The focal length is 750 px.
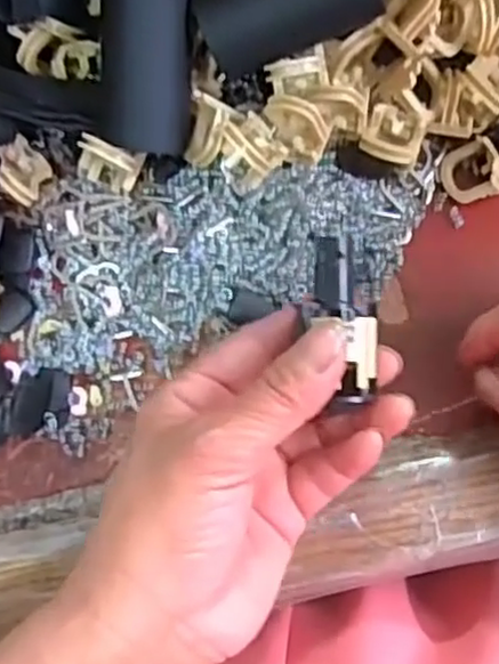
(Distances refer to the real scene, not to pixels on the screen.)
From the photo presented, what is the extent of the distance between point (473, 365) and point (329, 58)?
124 millimetres

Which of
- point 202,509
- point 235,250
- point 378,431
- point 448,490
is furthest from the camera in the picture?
point 235,250

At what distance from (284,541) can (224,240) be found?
0.122m

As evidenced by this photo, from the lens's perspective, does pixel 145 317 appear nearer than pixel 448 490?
No

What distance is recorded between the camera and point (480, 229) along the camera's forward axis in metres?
0.310

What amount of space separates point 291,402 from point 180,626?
7.1 centimetres

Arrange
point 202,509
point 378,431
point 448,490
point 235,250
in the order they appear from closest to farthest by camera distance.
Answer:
point 202,509 → point 378,431 → point 448,490 → point 235,250

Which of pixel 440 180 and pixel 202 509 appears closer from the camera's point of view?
pixel 202 509

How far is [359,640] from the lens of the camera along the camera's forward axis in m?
0.273

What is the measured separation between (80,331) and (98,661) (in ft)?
0.456

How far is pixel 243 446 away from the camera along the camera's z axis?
8.36 inches

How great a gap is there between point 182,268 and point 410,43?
0.118 metres

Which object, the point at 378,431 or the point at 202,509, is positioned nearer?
the point at 202,509

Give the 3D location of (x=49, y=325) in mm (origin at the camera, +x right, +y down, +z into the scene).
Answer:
(-75, -1, 309)

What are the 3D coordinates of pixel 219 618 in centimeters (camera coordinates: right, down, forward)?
(-0.9, 8.4, 21.6)

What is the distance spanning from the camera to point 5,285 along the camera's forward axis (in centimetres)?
31.4

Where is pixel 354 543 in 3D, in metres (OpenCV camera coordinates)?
(0.039, 0.079, 0.273)

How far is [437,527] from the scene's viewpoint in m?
0.272

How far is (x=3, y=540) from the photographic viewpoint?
285 mm

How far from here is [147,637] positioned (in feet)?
0.670

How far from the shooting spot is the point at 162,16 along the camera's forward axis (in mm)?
277

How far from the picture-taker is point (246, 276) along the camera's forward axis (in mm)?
303

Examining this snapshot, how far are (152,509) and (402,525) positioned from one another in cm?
10.9
